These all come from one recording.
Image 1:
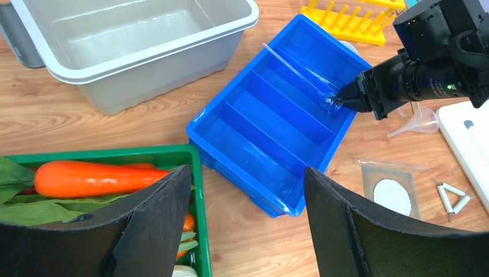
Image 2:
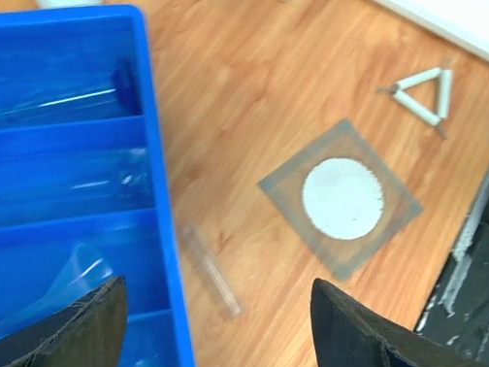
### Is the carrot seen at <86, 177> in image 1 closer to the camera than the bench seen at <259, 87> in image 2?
Yes.

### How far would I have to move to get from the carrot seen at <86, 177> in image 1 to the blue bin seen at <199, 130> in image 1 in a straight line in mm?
~157 mm.

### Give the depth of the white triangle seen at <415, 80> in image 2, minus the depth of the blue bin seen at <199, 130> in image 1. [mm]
72 mm.

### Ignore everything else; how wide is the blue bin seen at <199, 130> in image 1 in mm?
~196 mm.

